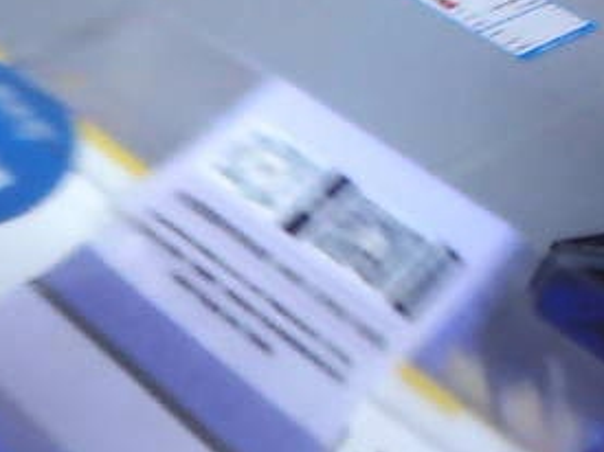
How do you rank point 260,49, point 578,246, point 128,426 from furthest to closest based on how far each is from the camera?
point 260,49 → point 578,246 → point 128,426

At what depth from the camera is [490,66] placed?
308 mm

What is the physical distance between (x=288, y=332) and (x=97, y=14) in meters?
0.191

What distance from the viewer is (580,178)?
27.3cm

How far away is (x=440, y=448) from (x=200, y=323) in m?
0.030

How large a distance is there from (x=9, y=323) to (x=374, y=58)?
7.93 inches

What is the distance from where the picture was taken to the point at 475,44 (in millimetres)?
317

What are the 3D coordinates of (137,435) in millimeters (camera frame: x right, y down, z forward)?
(-18, 22, 109)

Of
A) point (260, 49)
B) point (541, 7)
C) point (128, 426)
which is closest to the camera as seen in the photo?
point (128, 426)

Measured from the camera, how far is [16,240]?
0.121m

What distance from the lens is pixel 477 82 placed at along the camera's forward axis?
299 mm

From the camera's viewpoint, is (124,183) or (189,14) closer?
(124,183)

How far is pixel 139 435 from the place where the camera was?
0.356 ft

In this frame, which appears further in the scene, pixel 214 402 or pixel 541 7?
pixel 541 7

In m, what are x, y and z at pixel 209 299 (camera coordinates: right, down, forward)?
(-0.011, 0.009, 0.120)

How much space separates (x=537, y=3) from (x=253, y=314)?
259 millimetres

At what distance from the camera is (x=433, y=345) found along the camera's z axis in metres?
0.123

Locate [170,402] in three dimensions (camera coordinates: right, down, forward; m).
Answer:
(-0.015, 0.019, 0.111)

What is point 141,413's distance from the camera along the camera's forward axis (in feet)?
0.361

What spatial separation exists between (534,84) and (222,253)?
20.3 centimetres

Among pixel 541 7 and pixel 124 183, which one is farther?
pixel 541 7

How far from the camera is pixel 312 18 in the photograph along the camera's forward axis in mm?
309

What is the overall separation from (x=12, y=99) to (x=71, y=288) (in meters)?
0.031
